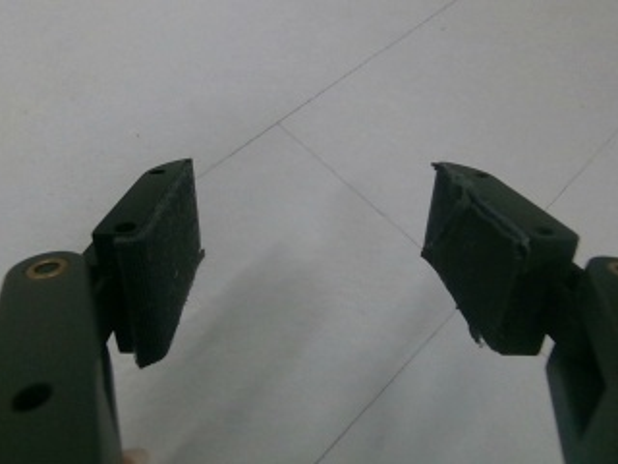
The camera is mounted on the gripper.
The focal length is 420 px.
- which one closer to camera, the point at (x=514, y=188) or the point at (x=147, y=439)? Reply in plain English.
- I'd say the point at (x=147, y=439).
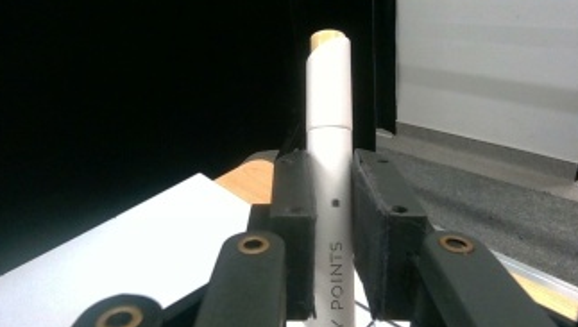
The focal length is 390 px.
- which one closer to camera, the point at (x=321, y=297) or the point at (x=251, y=77)? Reply in plain English.
- I'd say the point at (x=321, y=297).
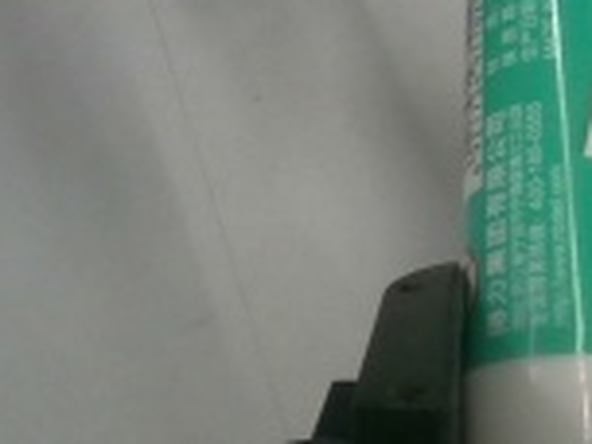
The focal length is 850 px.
- which one closer to camera, the point at (x=574, y=336) or the point at (x=348, y=251)? Reply in plain English.
- I'd say the point at (x=574, y=336).
